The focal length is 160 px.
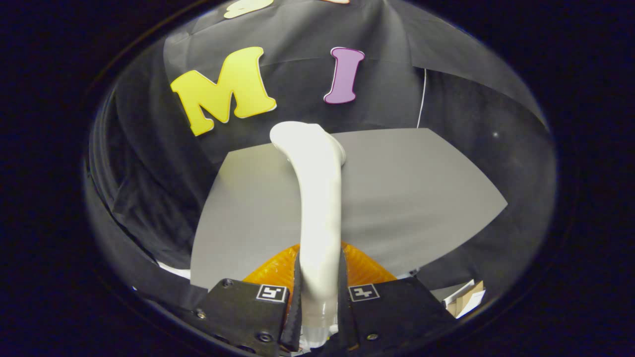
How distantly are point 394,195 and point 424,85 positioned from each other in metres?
0.712

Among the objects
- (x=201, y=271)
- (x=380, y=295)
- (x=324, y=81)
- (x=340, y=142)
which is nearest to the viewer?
(x=380, y=295)

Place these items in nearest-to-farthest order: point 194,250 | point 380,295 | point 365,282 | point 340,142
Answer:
point 380,295 → point 365,282 → point 194,250 → point 340,142

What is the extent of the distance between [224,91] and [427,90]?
2.711 feet

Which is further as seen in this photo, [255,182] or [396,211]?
[255,182]

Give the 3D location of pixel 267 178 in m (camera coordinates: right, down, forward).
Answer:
(-0.091, -0.013, 0.261)

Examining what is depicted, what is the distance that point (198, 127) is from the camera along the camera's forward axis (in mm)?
430

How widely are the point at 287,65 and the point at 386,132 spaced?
40.7cm

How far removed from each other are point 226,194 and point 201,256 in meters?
0.126

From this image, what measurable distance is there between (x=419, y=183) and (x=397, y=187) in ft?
0.154

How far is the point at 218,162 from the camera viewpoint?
58.3 centimetres

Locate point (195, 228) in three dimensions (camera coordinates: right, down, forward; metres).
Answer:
(-0.199, 0.078, 0.189)

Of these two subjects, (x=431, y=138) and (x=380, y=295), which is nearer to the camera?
(x=380, y=295)

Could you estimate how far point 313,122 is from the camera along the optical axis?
0.614 meters

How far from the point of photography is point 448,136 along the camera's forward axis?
53.4cm

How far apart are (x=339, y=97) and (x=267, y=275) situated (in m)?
0.678

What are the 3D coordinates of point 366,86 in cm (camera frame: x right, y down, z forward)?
(18.8, -47.6, 54.0)

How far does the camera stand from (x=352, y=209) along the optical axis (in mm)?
206

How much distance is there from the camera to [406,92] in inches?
21.26

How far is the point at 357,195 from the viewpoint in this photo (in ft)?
0.741

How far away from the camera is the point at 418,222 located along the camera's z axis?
0.596 feet

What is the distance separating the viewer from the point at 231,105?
0.421 m
